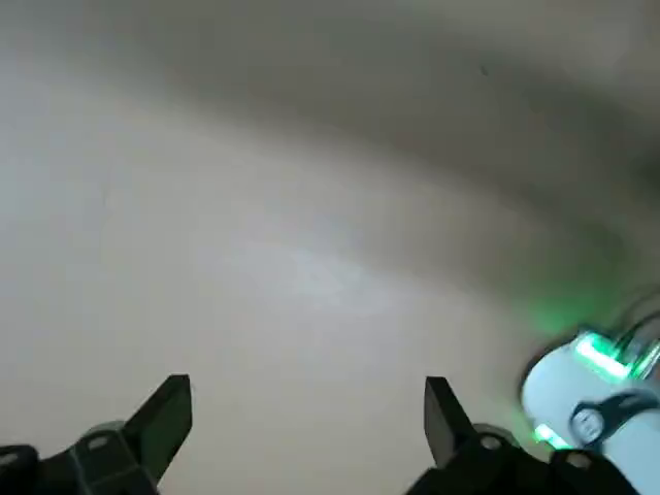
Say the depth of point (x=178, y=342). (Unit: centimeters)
50.9 centimeters
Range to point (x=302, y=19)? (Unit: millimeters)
443 millimeters
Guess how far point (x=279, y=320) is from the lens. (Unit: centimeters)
52.6 centimeters
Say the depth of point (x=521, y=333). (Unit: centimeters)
59.9 centimeters
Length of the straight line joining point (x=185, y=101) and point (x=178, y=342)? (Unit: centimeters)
29.3 centimeters
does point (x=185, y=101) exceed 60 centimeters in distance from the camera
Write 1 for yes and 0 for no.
0
